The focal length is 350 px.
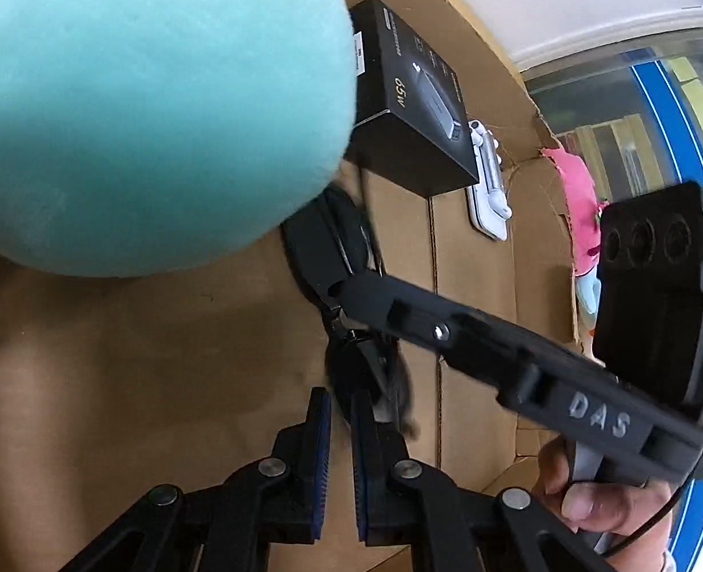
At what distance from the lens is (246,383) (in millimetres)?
128

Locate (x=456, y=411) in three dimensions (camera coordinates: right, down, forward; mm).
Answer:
(77, 90, 235)

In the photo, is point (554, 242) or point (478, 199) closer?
point (478, 199)

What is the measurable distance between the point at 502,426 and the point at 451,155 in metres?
0.25

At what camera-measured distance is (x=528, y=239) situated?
0.34 m

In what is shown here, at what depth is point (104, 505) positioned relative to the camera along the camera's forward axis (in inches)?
3.12

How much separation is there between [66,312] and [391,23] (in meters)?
0.21

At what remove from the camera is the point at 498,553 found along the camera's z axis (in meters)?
0.05

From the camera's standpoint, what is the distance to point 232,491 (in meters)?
0.06

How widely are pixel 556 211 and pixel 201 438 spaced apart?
1.213 ft

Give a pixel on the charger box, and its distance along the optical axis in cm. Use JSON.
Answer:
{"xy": [413, 121], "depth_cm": 16.0}

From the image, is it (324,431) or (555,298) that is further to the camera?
(555,298)

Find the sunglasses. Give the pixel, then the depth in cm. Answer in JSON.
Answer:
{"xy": [322, 247], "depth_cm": 15.1}

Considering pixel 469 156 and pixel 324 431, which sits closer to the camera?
pixel 324 431

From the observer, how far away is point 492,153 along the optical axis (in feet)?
0.97

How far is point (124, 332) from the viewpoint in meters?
0.10

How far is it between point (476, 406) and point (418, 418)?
8.3 centimetres

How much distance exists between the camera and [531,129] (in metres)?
0.30

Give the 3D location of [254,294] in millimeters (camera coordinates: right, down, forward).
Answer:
(-38, 3, 136)
